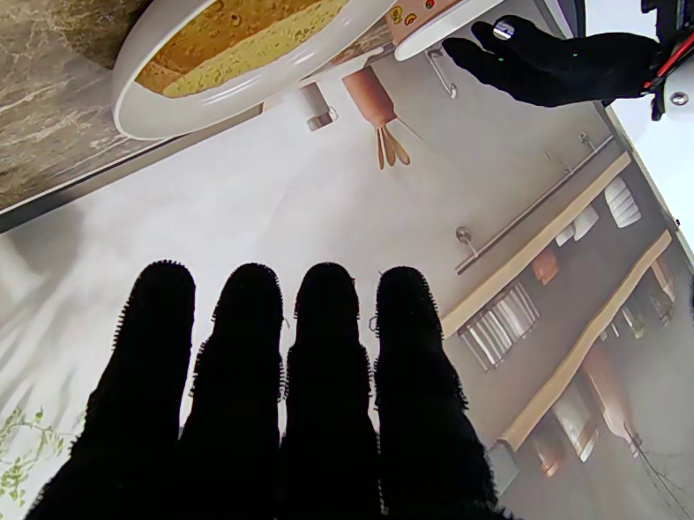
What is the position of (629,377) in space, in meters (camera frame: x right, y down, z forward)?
(0.528, 0.219, 0.934)

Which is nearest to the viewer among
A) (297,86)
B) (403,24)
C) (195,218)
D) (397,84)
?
(403,24)

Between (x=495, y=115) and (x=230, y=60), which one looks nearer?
(x=230, y=60)

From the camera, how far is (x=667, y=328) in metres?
1.018

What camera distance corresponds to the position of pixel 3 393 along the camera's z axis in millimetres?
524

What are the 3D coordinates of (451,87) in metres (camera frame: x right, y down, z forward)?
(0.197, -0.330, 0.912)

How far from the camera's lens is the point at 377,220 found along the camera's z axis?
0.778 meters

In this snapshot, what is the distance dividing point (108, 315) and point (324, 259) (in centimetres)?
30.3

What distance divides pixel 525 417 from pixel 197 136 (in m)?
0.675

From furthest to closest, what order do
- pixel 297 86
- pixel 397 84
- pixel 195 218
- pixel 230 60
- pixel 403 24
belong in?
pixel 397 84
pixel 297 86
pixel 195 218
pixel 403 24
pixel 230 60

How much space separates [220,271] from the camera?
0.655 metres

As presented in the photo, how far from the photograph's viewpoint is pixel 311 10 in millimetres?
307

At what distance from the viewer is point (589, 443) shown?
33.69 inches

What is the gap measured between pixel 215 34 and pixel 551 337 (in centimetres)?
78.9

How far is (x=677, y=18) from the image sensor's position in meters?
0.360

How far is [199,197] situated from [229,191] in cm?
4.4

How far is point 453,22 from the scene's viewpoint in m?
0.529

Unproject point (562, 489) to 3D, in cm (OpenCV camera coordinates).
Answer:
(34.7, 37.1, 80.9)

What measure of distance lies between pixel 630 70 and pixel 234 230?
495 mm

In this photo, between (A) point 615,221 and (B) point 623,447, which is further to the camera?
(A) point 615,221

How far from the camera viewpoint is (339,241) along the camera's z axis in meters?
0.741

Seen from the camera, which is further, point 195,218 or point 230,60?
point 195,218

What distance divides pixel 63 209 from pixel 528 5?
104.3cm
